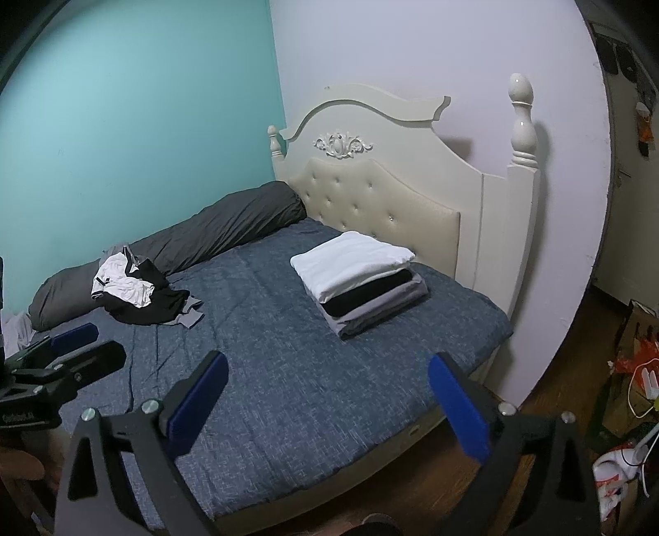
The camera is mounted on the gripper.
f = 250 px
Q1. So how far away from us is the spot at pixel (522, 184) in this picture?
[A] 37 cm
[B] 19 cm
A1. A

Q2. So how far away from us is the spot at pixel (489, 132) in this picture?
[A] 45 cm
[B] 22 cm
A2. A

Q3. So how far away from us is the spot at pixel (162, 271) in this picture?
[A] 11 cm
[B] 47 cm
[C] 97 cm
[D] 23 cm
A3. C

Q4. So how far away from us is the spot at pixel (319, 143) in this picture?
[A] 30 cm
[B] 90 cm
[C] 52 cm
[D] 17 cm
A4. B

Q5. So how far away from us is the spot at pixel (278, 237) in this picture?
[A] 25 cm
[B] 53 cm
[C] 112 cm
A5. C

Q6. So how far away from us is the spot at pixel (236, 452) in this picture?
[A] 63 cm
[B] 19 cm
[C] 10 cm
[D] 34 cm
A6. D

